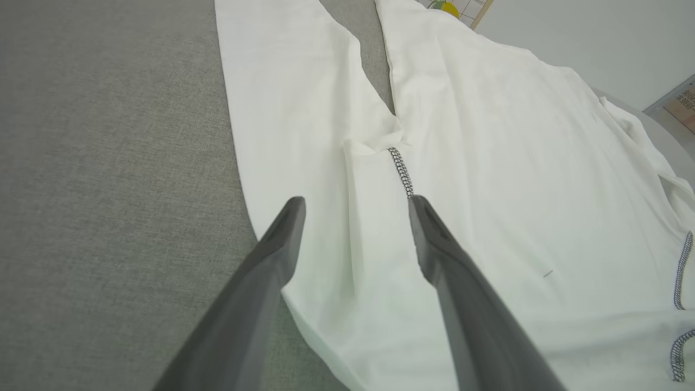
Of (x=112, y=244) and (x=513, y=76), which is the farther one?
(x=513, y=76)

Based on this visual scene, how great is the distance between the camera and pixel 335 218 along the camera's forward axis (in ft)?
0.576

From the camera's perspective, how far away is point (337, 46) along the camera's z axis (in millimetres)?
257

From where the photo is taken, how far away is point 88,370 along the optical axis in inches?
4.50

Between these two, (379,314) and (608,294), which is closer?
(379,314)

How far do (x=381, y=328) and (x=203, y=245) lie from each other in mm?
111

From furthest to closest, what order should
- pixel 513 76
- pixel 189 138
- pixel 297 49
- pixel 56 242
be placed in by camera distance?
pixel 513 76, pixel 297 49, pixel 189 138, pixel 56 242

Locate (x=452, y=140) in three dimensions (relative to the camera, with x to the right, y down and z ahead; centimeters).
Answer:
(9.2, -3.9, 23.3)

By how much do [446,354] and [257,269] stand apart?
13.6 centimetres

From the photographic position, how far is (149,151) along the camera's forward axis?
160mm

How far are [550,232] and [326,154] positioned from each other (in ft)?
0.655

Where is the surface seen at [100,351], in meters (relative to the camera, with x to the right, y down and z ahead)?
(-0.117, 0.079, 0.119)

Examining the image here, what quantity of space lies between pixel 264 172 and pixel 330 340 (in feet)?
0.356

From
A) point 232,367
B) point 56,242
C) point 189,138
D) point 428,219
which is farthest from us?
point 189,138

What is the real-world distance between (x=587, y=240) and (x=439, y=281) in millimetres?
243

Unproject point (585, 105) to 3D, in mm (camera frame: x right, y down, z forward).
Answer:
(352, -119, 380)

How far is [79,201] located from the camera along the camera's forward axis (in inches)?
5.45

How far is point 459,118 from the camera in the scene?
0.827 feet

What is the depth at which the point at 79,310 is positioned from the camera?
121mm

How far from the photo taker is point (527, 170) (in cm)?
24.6

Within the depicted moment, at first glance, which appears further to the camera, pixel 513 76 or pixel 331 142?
pixel 513 76

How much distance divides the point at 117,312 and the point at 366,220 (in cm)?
14.1

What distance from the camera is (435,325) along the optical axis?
0.515 feet
